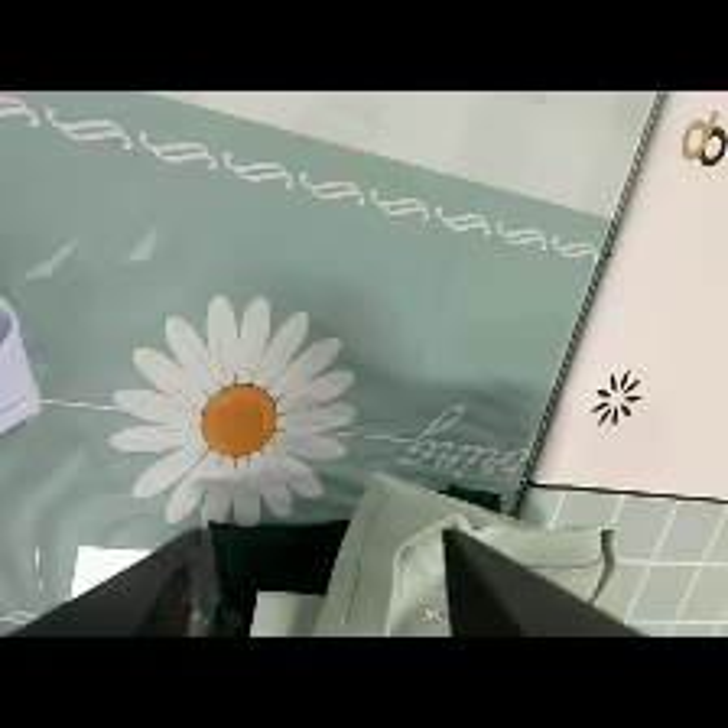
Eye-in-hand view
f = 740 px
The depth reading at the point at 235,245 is 33 cm.
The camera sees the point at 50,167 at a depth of 29 cm.
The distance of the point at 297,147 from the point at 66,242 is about 11 cm.
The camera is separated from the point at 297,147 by 33 cm.
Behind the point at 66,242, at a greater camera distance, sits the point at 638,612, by 23 cm.
